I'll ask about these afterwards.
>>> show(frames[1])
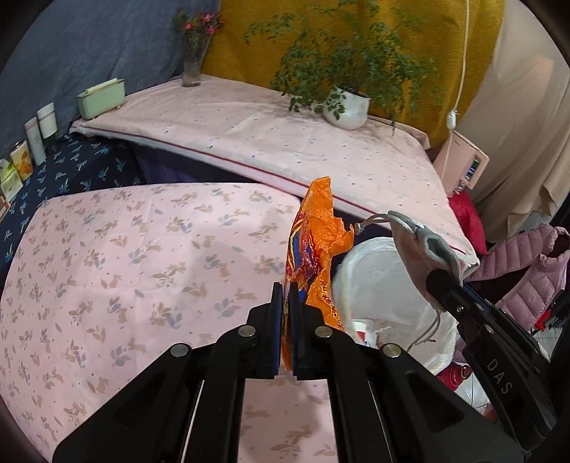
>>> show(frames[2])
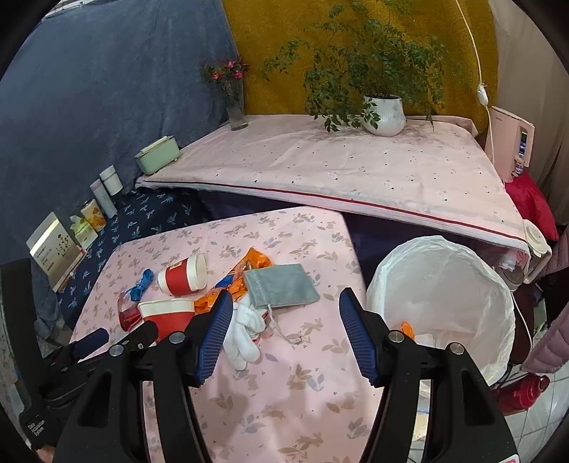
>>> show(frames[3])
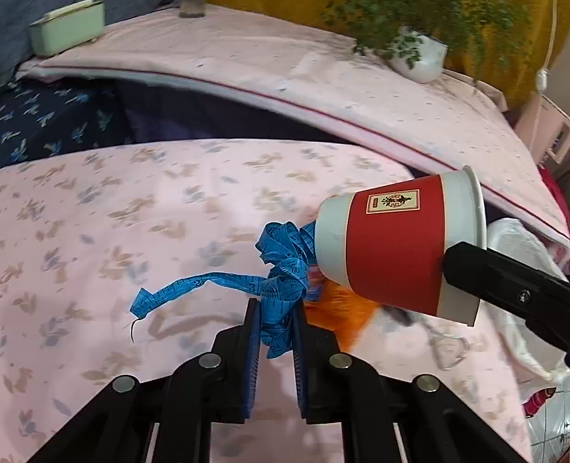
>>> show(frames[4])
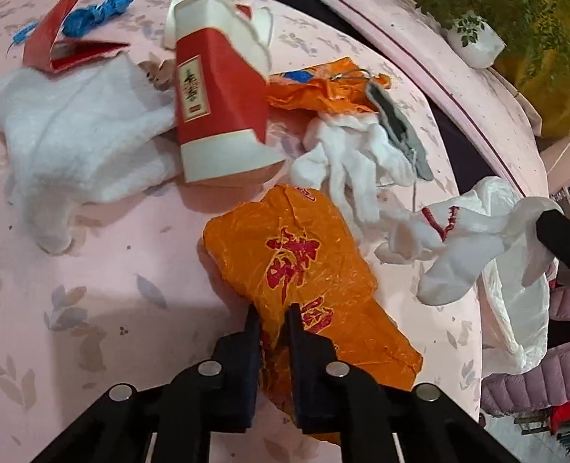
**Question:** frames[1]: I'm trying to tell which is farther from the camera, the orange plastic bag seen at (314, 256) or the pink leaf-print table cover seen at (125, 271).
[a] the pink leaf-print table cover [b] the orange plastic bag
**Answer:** a

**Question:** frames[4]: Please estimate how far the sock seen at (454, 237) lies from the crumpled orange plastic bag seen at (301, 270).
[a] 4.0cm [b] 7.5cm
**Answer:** b

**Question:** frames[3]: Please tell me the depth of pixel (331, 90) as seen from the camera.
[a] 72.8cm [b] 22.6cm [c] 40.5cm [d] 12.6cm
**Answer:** c

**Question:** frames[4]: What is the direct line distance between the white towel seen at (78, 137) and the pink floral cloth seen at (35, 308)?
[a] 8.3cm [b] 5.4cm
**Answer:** a

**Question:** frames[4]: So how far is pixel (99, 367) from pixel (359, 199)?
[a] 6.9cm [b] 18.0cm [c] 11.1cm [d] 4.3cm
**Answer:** b

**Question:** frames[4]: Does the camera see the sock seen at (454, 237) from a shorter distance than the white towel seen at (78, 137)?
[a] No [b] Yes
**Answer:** a

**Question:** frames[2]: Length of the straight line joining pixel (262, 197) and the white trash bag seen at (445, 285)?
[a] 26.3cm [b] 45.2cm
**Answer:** b

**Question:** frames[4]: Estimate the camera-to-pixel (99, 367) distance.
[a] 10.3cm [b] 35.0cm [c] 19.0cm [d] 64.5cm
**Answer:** a

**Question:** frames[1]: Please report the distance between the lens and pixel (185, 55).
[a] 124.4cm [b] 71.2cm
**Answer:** b

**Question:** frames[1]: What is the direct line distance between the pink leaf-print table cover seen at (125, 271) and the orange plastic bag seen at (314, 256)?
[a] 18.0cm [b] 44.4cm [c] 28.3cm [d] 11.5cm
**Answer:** c

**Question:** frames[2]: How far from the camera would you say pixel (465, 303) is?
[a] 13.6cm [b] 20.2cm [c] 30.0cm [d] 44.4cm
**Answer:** c

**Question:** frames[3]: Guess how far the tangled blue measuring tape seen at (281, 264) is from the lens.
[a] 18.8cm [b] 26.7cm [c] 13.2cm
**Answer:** c

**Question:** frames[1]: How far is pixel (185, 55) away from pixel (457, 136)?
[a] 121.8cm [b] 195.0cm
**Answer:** a

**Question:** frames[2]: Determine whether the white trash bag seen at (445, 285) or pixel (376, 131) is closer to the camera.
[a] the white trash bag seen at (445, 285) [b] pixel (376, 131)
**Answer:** a

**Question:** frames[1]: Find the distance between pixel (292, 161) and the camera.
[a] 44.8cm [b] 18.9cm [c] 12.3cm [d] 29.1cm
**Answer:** a

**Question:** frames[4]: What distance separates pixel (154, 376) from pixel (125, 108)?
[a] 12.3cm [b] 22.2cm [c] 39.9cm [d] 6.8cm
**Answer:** a

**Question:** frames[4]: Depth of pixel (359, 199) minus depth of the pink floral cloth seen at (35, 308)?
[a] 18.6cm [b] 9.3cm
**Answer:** b

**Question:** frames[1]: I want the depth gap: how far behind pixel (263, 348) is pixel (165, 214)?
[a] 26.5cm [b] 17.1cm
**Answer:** a

